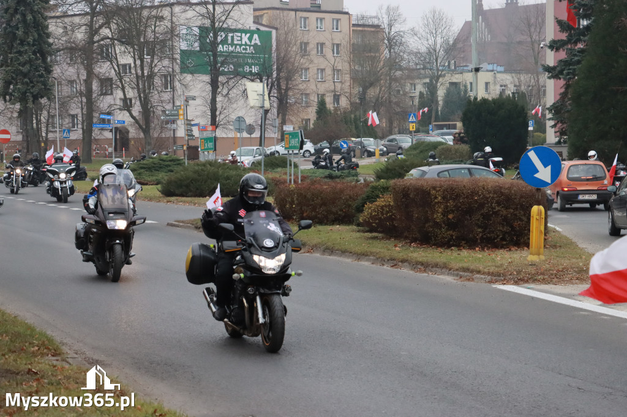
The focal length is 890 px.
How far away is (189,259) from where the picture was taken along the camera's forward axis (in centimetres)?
816

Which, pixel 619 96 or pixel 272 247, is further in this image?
pixel 619 96

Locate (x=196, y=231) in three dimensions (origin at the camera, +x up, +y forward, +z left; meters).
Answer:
(-0.53, 20.55, 2.70)

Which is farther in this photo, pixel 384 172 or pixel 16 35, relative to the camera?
pixel 16 35

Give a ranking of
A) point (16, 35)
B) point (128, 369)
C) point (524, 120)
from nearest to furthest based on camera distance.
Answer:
point (128, 369), point (524, 120), point (16, 35)

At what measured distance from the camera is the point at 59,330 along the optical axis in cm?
898

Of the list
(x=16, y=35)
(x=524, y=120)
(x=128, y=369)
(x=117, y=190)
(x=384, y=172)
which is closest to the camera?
(x=128, y=369)

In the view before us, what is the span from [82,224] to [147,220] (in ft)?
34.7

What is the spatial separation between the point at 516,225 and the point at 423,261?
7.16 feet

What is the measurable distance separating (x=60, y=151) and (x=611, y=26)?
56.5 m

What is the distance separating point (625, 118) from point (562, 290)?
23.9 meters

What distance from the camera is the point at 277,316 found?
7.50 meters

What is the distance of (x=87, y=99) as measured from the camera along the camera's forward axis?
205 feet

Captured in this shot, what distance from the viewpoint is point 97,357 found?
773 cm

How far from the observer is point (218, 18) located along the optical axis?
207 ft

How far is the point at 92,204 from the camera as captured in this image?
42.3 ft

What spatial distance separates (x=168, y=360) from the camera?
765cm

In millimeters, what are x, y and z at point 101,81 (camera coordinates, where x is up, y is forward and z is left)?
(8767, 60875, 14570)

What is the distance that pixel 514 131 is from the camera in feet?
142

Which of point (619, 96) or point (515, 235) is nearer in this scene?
point (515, 235)

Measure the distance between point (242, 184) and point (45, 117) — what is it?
241ft

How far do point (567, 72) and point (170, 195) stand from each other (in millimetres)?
20217

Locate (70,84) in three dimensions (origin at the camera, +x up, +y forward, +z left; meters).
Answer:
(11.07, 78.75, 21.62)
